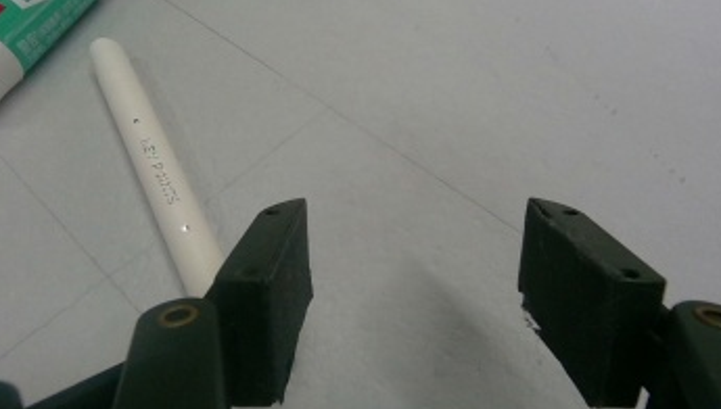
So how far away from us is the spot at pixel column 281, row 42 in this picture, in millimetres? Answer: 193
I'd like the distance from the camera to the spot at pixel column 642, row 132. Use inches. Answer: 6.5
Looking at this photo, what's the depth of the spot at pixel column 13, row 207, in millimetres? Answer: 147
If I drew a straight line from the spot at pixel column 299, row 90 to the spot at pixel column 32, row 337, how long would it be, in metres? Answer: 0.115
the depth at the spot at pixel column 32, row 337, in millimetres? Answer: 124
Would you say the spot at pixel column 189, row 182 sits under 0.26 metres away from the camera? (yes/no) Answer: Yes.
